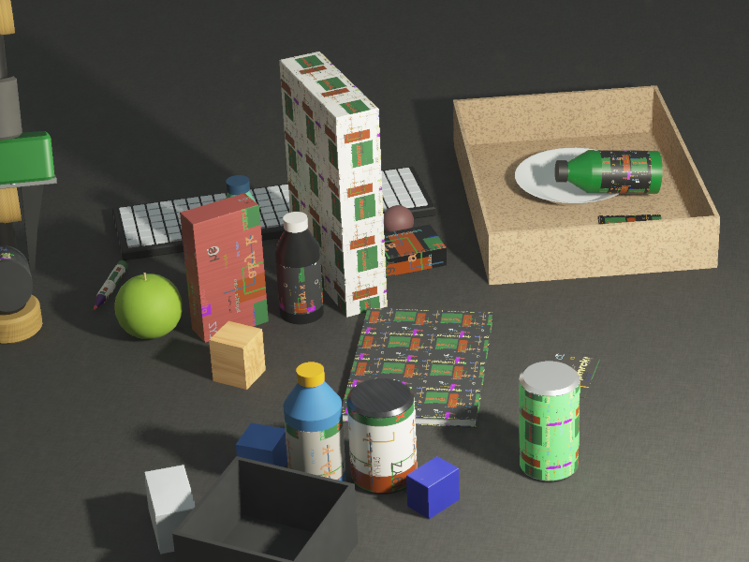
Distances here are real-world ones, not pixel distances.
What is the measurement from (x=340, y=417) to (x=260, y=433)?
4.44 inches

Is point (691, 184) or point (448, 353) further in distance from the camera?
point (691, 184)

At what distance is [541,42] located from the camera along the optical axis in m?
3.17

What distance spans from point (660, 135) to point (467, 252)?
0.40 metres

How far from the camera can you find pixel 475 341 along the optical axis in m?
2.39

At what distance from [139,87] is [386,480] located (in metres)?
1.15

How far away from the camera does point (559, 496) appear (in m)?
2.13

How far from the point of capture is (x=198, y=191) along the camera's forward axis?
109.33 inches

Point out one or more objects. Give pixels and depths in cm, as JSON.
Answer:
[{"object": "book", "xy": [427, 361], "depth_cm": 235.4}, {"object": "box", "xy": [168, 503], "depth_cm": 206.6}]

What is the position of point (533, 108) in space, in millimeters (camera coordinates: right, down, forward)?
(232, -252, 2839)

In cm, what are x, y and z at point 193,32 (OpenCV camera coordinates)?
(-30.4, -41.7, 326.4)

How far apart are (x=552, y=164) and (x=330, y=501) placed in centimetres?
87.3

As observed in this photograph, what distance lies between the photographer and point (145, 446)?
2.25m

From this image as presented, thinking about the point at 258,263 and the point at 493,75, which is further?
the point at 493,75

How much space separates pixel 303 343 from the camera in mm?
2422

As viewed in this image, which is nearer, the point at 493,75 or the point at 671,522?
the point at 671,522

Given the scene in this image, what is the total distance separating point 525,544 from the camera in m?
2.06

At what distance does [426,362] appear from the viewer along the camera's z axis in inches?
92.55
